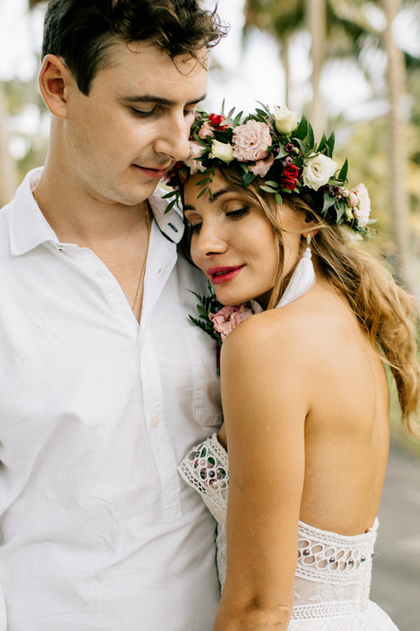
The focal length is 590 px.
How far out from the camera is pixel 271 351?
153 centimetres

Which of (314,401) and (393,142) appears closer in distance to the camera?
(314,401)

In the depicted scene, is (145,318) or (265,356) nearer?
(265,356)

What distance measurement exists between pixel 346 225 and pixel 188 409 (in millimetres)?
866

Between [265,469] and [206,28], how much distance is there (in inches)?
51.0

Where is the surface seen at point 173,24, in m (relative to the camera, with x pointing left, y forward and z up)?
(0.10, 1.68, 0.84)

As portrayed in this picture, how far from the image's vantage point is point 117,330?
5.97ft

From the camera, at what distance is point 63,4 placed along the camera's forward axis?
5.84 ft

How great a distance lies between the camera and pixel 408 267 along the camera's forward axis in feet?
36.5

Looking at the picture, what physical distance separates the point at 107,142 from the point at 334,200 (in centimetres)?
78

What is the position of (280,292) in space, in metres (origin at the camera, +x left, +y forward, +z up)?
(-0.23, 1.89, 0.08)

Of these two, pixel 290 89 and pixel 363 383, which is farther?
pixel 290 89

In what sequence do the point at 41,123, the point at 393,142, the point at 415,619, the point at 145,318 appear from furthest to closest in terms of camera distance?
the point at 41,123
the point at 393,142
the point at 415,619
the point at 145,318

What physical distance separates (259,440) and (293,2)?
1826 cm

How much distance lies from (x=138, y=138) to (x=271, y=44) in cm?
1989

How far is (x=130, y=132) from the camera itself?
174 cm

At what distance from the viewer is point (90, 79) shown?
5.66ft

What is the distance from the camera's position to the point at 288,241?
1.93 meters

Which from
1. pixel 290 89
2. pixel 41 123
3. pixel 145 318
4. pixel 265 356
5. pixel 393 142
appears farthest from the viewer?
pixel 41 123

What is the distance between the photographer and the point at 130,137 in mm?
1744

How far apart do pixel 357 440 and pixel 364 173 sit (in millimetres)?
26064

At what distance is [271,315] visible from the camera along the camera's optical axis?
1.62 meters

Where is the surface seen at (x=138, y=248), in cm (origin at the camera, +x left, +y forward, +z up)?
(25, 208, 24)
